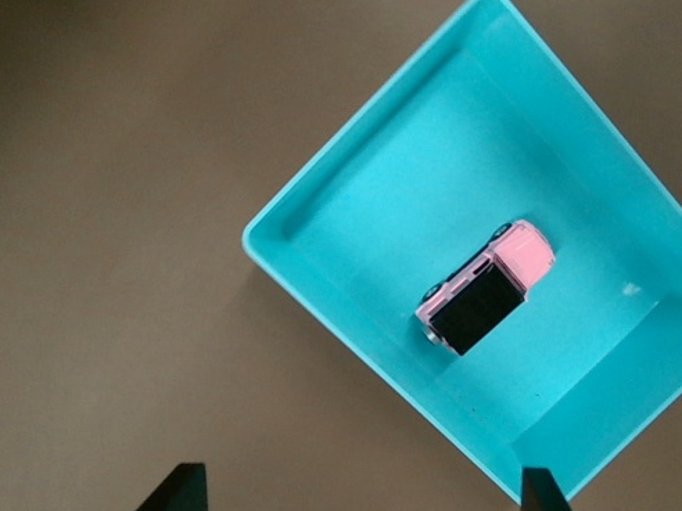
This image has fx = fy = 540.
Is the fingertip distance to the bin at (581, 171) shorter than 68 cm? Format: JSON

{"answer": true}

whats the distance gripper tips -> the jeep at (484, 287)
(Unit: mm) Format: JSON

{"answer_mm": 291}

